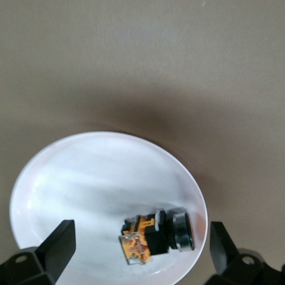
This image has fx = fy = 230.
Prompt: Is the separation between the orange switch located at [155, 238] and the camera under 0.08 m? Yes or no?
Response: No.

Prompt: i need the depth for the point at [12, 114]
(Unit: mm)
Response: Approx. 216 mm.

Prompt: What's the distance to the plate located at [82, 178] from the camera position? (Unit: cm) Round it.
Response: Approx. 22 cm.

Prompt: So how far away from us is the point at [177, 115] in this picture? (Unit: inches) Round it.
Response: Approx. 8 in.

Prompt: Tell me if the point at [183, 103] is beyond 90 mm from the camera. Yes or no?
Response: Yes.

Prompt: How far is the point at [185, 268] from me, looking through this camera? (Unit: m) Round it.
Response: Approx. 0.22 m.

